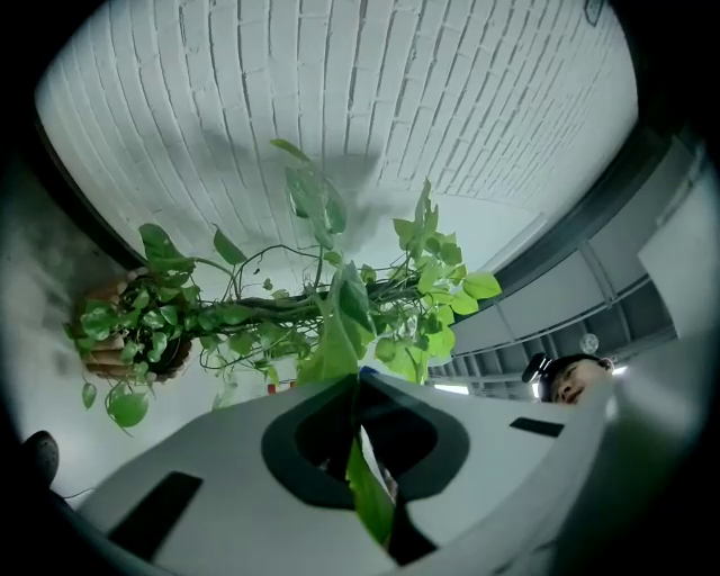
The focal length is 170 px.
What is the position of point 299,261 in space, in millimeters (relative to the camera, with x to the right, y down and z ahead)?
(-318, -140, 893)

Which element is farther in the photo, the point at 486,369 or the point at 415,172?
the point at 486,369

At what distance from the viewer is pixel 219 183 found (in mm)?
413

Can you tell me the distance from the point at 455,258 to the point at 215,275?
1.159 m

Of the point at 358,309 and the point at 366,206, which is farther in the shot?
the point at 366,206

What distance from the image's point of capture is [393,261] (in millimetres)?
1102

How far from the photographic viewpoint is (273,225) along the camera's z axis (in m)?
0.637

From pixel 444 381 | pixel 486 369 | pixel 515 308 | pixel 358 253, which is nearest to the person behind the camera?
pixel 358 253

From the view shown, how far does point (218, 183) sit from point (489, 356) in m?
3.913

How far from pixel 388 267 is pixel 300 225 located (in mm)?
664

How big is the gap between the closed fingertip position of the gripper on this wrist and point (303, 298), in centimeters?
46.8

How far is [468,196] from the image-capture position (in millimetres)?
717

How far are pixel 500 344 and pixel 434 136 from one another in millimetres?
2807

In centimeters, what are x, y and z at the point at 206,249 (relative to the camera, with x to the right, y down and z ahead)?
(-69.5, -17.5, 61.7)

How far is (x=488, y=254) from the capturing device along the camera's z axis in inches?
55.94

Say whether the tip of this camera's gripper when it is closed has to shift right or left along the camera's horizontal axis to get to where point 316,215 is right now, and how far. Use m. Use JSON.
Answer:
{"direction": "left", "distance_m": 0.076}

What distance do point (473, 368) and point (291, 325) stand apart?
3856 millimetres

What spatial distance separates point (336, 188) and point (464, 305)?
0.702m

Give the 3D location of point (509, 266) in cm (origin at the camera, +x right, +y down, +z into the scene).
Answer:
(221.3, -31.2, 200.3)

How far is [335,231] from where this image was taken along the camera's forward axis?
1.262 feet

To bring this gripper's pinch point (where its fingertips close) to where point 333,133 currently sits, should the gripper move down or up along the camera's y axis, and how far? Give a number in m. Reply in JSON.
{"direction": "up", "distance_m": 0.501}

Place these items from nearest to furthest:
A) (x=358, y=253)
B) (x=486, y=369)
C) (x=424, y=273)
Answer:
(x=424, y=273), (x=358, y=253), (x=486, y=369)

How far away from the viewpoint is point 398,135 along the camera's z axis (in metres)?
0.428

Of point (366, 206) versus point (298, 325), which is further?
point (366, 206)

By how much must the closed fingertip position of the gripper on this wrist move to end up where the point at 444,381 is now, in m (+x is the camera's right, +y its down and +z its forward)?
(2.109, 2.265, 3.464)

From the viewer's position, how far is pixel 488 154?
19.98 inches

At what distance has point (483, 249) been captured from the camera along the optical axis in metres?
1.289
